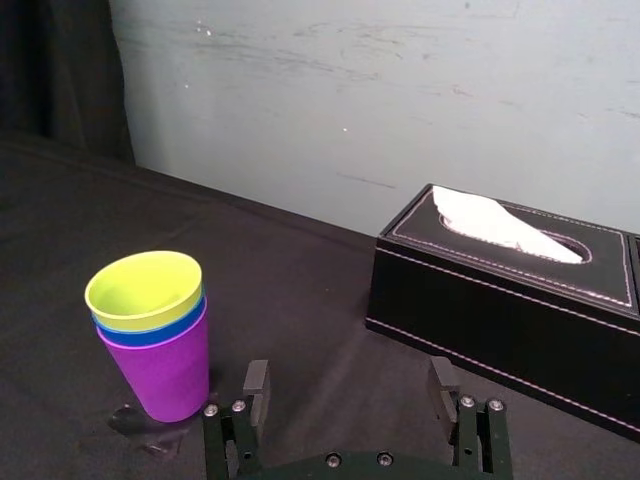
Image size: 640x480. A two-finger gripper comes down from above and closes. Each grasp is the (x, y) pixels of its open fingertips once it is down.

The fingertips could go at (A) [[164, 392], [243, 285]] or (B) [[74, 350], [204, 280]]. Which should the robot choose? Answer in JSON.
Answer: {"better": "B", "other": "slips"}

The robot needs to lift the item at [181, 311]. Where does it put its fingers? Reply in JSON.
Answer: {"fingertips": [[77, 338], [221, 296]]}

